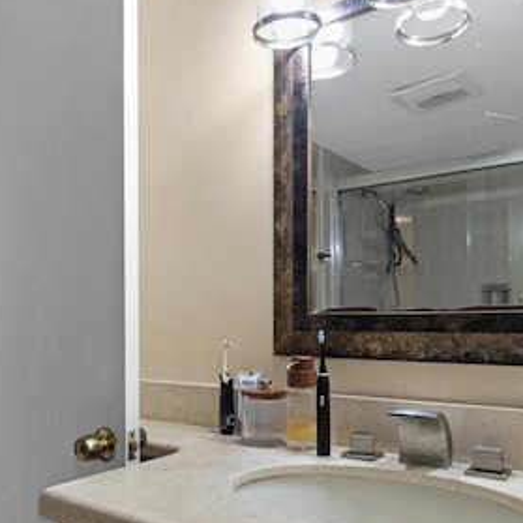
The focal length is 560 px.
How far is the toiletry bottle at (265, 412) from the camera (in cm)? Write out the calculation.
Edges: (262, 387), (262, 446)
Real span parallel to the image plane ≈ 13.0 cm
Span in the image = 446 - 387 = 59 px
Depth = focal length × real span / span in the image = 560 × 13.0 / 59 = 123.4 cm
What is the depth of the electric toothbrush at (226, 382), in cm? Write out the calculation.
Edges: (227, 340), (227, 435)
Real span parallel to the image plane ≈ 22.7 cm
Span in the image = 435 - 340 = 95 px
Depth = focal length × real span / span in the image = 560 × 22.7 / 95 = 133.8 cm
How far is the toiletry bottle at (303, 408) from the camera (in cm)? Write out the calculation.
Edges: (301, 355), (300, 449)
Real span parallel to the image plane ≈ 20.0 cm
Span in the image = √((301 - 300)² + (449 - 355)²) = 94 px
Depth = focal length × real span / span in the image = 560 × 20.0 / 94 = 119.1 cm
